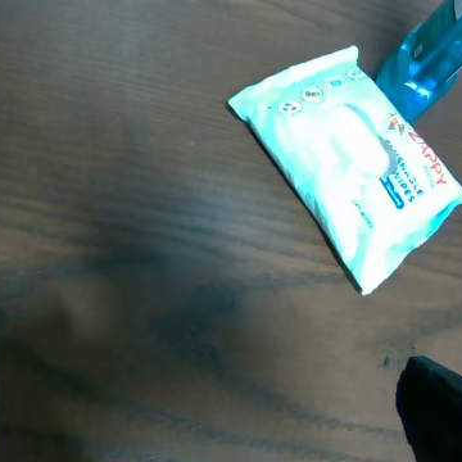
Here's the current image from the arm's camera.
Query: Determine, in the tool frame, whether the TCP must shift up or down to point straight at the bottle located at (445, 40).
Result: up
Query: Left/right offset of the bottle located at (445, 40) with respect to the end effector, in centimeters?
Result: 13.7 to the right
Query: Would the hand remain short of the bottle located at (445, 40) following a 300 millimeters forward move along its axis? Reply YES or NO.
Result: NO.
